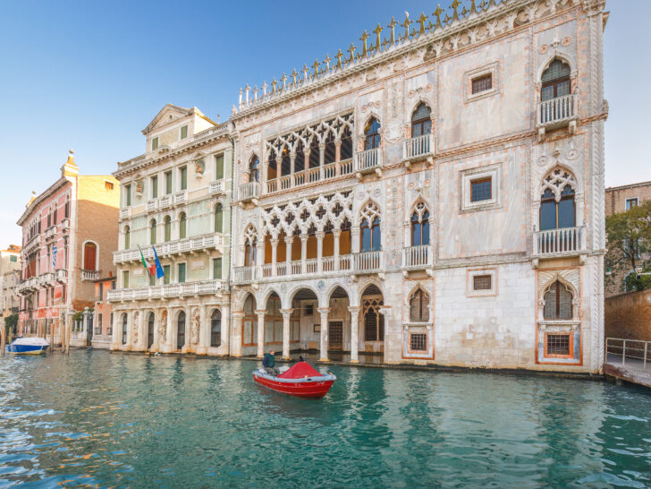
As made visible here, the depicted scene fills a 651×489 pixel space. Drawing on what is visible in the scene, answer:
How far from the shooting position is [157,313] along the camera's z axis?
31078 millimetres

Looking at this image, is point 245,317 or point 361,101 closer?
point 361,101

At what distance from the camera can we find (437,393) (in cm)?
1380

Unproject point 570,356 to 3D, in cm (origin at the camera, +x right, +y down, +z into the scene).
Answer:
(877, 398, 1598)

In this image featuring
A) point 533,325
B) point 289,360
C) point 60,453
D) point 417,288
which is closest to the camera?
point 60,453

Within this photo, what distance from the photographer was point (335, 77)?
2333cm

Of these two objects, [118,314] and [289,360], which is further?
[118,314]

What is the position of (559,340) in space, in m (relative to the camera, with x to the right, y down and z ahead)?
(8.53, 3.51, 16.31)

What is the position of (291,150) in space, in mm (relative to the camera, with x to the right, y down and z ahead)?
(-1937, -5307, 25156)

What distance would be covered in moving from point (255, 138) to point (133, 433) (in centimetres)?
2008

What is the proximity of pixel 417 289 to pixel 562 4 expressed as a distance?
12.6 metres

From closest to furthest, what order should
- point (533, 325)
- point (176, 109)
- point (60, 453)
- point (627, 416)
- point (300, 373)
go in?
point (60, 453) → point (627, 416) → point (300, 373) → point (533, 325) → point (176, 109)

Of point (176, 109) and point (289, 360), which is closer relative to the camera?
point (289, 360)

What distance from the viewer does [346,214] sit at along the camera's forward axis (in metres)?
22.4

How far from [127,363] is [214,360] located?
4.71m

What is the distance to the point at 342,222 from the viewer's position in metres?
22.7

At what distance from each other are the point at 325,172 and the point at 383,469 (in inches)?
702

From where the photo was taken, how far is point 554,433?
937 cm

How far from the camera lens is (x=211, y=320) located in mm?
28453

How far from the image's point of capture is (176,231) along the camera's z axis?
100 ft

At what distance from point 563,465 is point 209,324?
23.7 m

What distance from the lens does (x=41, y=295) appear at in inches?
1836

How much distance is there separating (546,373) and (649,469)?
29.9 ft
